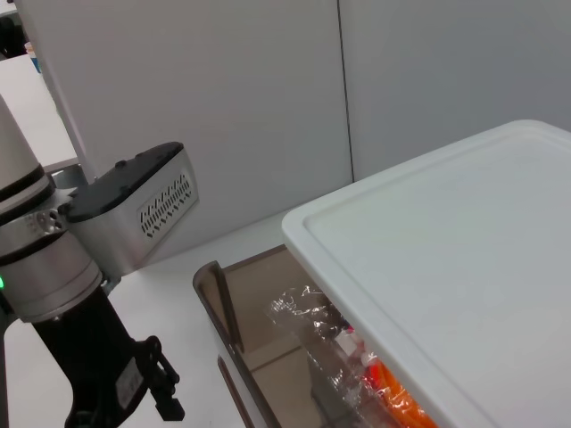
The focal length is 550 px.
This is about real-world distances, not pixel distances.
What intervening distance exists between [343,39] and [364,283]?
1.872 feet

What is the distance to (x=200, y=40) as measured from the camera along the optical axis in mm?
719

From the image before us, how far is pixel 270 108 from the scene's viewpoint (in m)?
0.823

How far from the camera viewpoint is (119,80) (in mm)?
704

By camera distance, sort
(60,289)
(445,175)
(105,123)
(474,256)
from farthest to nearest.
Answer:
(105,123)
(445,175)
(474,256)
(60,289)

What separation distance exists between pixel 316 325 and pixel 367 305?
10.0cm

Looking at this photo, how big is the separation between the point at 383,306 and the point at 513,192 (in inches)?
5.83

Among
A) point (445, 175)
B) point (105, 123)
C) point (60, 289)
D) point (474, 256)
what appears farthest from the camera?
point (105, 123)

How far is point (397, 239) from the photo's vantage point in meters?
0.382

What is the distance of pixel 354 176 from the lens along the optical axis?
0.983 meters

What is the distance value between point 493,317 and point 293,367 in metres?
0.194

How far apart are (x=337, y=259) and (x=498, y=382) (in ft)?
0.422

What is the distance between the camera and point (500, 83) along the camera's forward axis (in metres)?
0.659

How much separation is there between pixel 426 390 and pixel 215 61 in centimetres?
57.2

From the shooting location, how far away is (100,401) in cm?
34.8

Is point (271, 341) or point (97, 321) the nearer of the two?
point (97, 321)

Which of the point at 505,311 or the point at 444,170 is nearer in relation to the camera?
the point at 505,311

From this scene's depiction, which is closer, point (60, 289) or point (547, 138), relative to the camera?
point (60, 289)

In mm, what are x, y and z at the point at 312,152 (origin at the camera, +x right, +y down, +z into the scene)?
(68, -92, 910)

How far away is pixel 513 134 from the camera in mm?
478

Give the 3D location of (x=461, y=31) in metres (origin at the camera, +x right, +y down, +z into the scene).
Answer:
(0.227, -0.212, 0.667)

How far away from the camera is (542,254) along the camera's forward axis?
349mm

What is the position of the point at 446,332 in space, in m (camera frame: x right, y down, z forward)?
(0.097, 0.069, 0.310)
